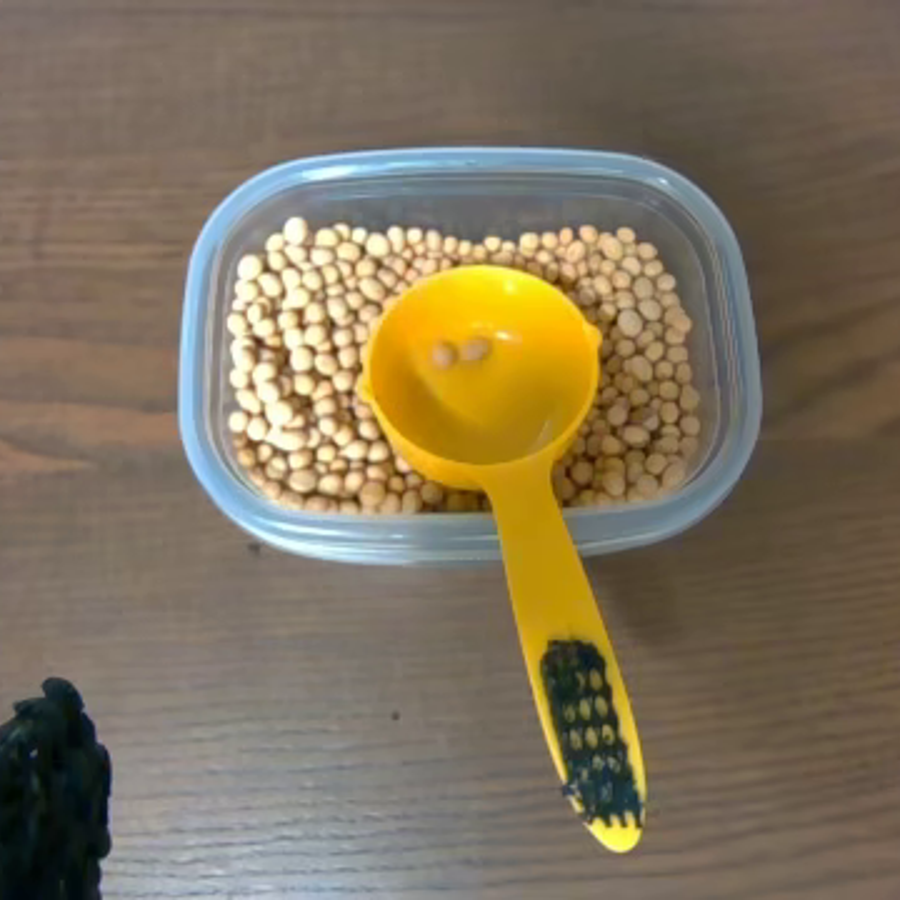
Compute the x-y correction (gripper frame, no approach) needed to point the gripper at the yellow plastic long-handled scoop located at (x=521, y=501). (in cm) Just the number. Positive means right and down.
1.1, 2.9

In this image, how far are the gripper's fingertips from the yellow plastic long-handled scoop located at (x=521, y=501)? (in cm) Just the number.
11.8

